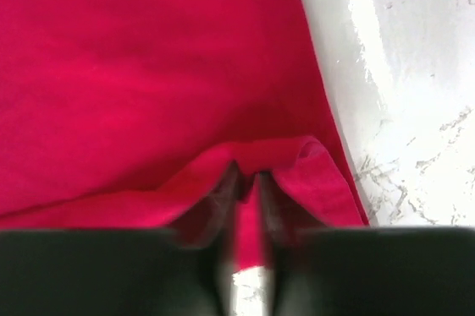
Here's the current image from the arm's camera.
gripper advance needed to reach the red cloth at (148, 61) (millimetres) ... 51
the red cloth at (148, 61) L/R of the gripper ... left
